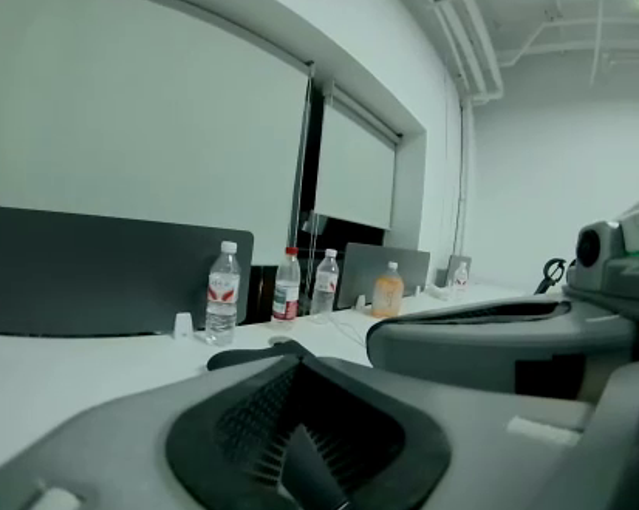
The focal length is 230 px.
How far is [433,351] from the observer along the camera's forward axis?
0.258 feet

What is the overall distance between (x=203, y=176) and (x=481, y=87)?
2973 millimetres

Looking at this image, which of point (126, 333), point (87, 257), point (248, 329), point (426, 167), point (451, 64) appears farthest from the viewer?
point (451, 64)

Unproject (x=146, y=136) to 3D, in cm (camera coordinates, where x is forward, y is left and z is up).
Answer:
(48.4, 46.0, 31.8)

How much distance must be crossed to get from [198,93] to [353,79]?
2.471 feet

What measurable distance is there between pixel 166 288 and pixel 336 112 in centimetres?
108.8

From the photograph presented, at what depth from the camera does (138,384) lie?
28.2 centimetres

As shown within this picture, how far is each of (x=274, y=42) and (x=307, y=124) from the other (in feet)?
1.211

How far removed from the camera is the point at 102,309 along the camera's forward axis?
342 millimetres

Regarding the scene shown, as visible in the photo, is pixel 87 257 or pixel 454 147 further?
pixel 454 147

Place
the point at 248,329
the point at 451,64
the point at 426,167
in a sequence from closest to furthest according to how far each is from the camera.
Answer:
1. the point at 248,329
2. the point at 426,167
3. the point at 451,64

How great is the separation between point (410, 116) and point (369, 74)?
0.457 metres

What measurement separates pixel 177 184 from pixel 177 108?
0.743ft

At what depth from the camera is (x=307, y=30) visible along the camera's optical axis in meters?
0.658

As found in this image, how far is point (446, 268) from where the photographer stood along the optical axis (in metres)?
2.057

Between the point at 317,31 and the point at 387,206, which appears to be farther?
the point at 387,206

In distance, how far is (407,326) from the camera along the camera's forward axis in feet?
0.300

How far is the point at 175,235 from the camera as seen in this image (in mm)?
425

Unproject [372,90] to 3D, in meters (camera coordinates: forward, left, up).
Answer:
(1.030, -0.283, 0.832)

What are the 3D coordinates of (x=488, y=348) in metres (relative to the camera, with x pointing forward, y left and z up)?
(0.065, -0.054, -0.030)

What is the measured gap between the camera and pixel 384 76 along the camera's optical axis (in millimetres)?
982

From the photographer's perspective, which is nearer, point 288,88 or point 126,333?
point 126,333

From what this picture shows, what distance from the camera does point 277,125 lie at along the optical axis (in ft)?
2.544
